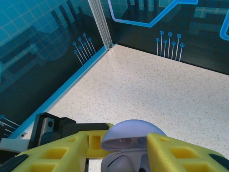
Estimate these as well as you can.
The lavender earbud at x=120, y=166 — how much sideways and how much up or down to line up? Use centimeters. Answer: Right: 0.2 cm, then down: 2.2 cm
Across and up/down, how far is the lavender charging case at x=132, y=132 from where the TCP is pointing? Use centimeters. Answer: Right: 1.0 cm, then up: 0.5 cm
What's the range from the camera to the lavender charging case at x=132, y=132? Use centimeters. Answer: Approximately 9.2 cm
